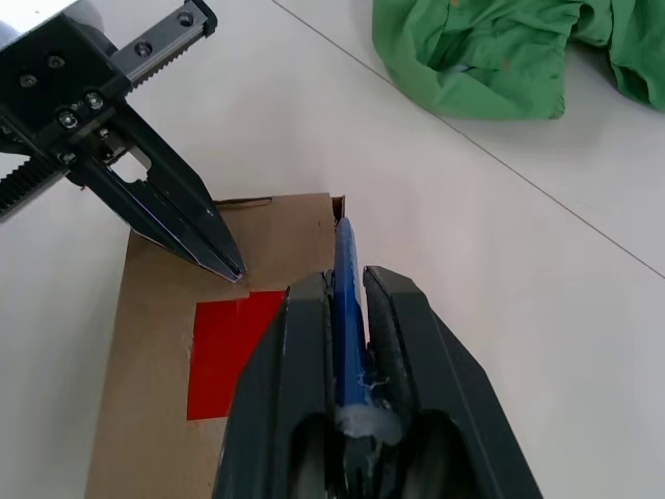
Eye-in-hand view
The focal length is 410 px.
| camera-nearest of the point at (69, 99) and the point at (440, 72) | point at (69, 99) |
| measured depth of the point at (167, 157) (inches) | 6 |
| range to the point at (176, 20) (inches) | 6 |
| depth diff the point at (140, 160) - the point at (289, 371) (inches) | 4 |
